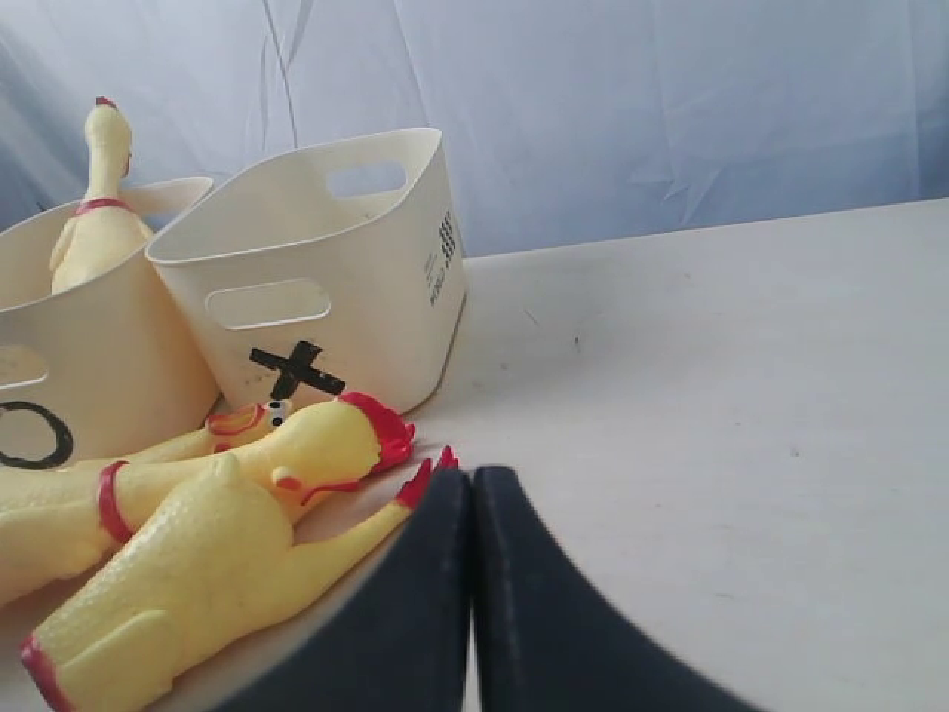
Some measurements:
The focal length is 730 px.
[request] Say whether the yellow rubber chicken at pixel (x=212, y=571) is less than 600 mm from the pincer tips. True or false?
[reply] true
